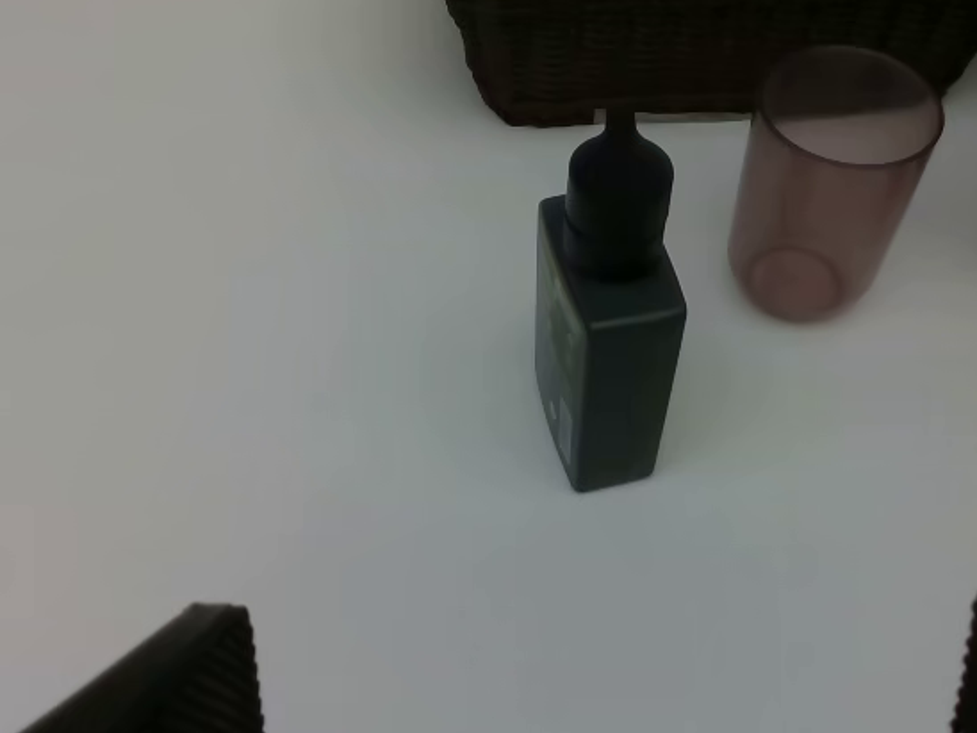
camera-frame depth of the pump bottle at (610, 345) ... 338mm.
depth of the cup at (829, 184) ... 390mm.
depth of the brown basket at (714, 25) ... 476mm.
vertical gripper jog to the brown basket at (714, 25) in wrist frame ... Up: 27mm.
